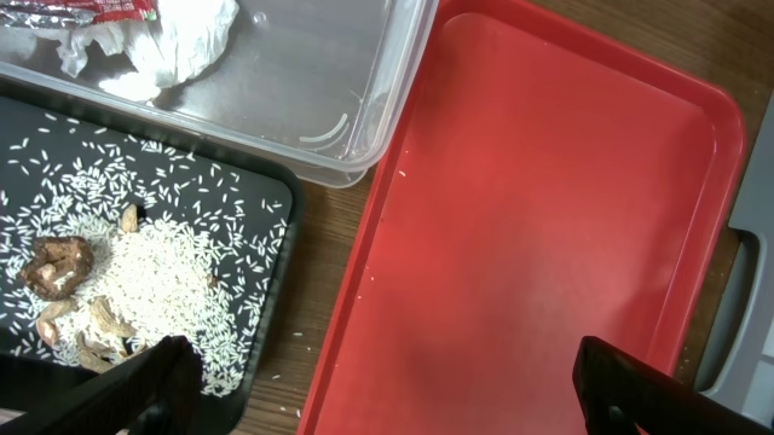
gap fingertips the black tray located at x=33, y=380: 0.291 metres.
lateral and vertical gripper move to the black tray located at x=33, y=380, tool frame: Left 0.232 metres / down 0.135 metres.
